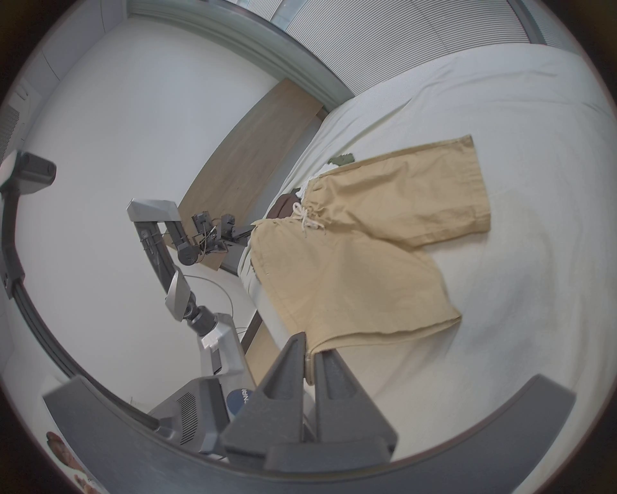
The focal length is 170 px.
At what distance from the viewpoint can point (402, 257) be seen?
244 mm

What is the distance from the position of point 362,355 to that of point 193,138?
4.402 feet

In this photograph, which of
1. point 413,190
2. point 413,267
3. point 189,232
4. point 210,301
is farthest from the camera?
point 210,301

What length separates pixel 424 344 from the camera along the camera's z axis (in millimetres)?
180

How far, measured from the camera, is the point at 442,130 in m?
0.285

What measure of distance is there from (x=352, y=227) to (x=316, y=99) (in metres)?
1.374

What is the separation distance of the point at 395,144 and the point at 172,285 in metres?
0.740

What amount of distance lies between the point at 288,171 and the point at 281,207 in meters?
0.534

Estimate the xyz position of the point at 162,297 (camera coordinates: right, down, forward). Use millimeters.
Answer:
(-966, 327, 862)

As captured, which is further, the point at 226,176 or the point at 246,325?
the point at 246,325

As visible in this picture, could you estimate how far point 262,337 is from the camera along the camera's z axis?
1.190 metres

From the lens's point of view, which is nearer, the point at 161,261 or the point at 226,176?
the point at 161,261

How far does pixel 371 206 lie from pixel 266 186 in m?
0.871

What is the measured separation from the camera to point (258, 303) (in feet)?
1.969

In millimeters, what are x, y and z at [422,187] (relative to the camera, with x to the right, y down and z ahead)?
(227, -122, 281)

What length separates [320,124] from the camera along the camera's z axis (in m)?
1.159

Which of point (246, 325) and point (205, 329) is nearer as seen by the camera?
point (205, 329)

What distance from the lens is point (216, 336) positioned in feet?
1.414

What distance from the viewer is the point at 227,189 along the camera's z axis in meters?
0.936

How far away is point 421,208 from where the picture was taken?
254mm

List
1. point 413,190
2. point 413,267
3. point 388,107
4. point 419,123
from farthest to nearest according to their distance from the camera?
1. point 388,107
2. point 419,123
3. point 413,190
4. point 413,267

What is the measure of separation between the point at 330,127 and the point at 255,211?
72.0 cm

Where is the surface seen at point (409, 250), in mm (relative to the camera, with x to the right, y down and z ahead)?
(170, 3, 254)
